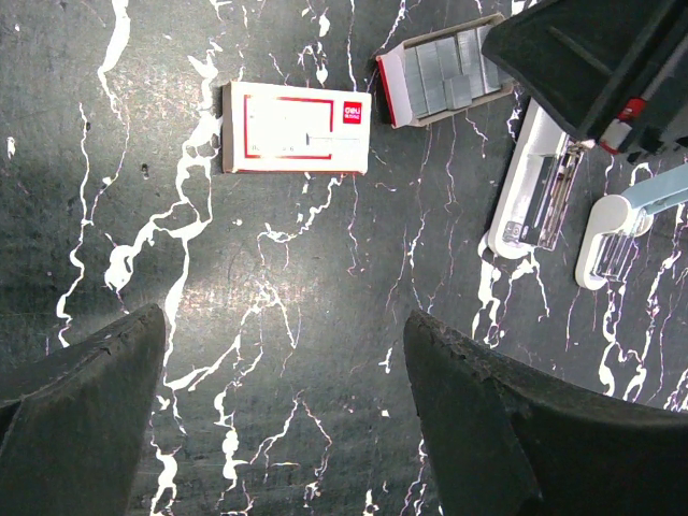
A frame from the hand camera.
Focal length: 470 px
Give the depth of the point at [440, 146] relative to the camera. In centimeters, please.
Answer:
approximately 26.8 centimeters
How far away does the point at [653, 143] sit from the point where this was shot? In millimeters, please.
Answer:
approximately 171 millimeters
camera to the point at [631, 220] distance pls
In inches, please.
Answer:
approximately 12.9 inches
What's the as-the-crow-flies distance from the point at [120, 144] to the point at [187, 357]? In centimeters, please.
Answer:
approximately 10.3 centimeters
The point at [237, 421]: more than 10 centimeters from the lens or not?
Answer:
yes
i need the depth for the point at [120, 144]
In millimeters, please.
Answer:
approximately 187 millimeters
